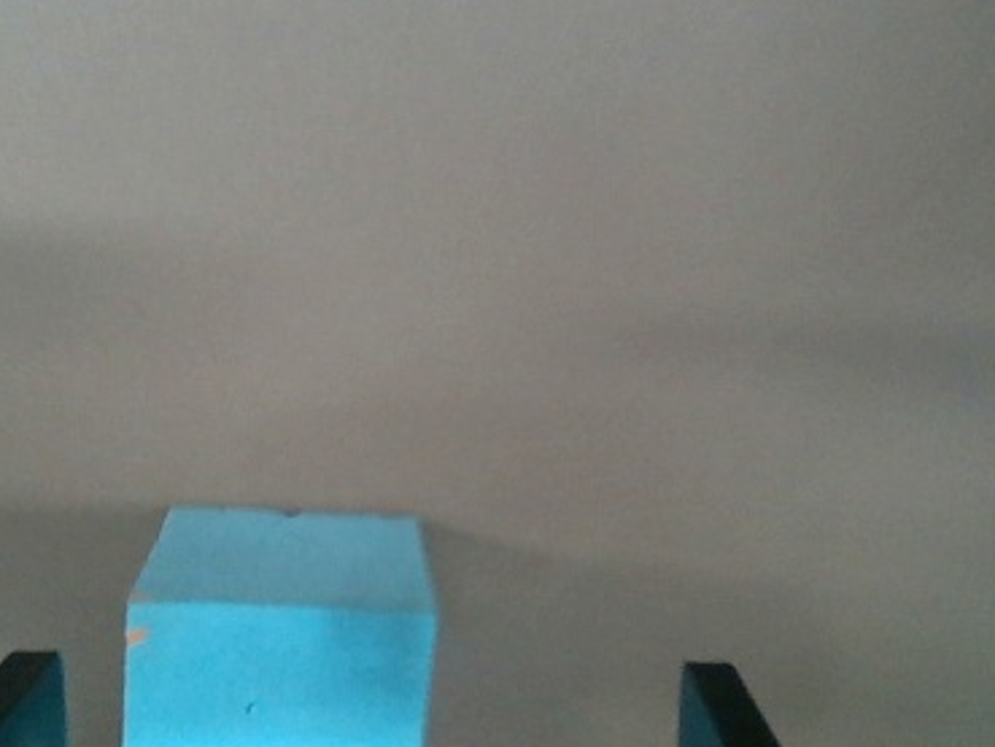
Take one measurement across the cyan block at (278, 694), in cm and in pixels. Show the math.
True span ≈ 6.0 cm
Opposite edges: (122, 687), (429, 702)
Apparent span = sqrt((429 - 122)^2 + (702 - 687)^2) = 307 px
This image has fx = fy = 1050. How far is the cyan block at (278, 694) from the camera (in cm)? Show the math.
Distance from the camera = focal length * true span / apparent span = 1050 * 6.0 / 307 = 20.5 cm
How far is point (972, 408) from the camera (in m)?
0.262
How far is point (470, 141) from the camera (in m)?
0.237
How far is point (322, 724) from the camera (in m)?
0.207
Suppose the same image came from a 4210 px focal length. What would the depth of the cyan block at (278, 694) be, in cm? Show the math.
Distance from the camera = focal length * true span / apparent span = 4210 * 6.0 / 307 = 82.3 cm
